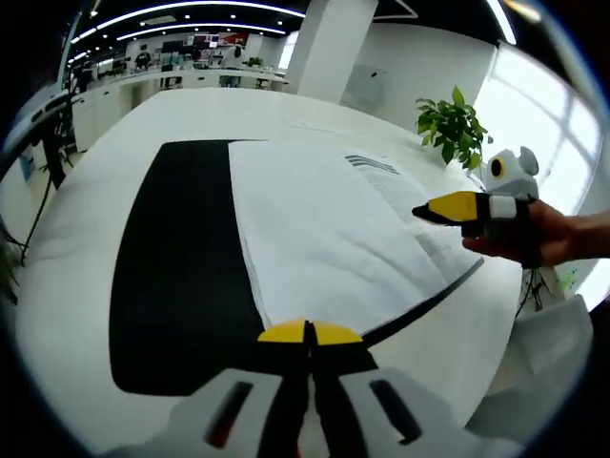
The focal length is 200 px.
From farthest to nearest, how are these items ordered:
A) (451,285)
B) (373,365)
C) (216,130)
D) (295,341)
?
(216,130) > (451,285) > (295,341) > (373,365)

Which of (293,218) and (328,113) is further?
(328,113)

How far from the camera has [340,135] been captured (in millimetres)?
461

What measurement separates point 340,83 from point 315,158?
2.974 meters

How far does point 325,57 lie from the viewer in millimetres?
1972

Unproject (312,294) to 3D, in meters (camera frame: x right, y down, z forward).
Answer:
(0.003, 0.046, 0.137)

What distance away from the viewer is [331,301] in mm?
136

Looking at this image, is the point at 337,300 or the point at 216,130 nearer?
the point at 337,300

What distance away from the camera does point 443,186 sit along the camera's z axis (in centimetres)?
47.0

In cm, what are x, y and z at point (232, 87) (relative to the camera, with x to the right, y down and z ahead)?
(-165.9, -311.9, 338.6)

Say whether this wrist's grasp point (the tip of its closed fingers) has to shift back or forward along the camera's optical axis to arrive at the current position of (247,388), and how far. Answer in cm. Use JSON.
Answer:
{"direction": "back", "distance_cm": 6.3}

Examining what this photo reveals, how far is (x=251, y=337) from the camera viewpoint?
0.107 meters

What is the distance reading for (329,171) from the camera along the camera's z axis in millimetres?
276

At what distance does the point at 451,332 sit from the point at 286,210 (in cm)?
21.1

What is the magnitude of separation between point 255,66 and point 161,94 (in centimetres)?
498.7

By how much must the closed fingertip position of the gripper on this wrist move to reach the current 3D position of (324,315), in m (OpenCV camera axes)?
(0.008, 0.000, 0.012)

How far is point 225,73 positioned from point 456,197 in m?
2.394

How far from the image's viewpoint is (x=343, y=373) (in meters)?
0.063

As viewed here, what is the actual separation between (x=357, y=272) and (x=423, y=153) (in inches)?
33.95

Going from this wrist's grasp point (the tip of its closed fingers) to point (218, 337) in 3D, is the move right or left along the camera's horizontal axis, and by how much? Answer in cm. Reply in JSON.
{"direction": "left", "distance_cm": 5.7}

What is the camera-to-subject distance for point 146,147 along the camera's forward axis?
0.220 metres

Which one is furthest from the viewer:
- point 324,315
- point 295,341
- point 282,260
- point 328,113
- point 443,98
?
point 443,98

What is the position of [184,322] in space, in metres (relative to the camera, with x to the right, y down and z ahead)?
(-0.077, 0.058, 0.099)

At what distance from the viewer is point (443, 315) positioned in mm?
156

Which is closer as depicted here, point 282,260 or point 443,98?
point 282,260

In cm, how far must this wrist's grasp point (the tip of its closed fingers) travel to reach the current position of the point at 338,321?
2.2

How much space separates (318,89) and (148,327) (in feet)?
10.047
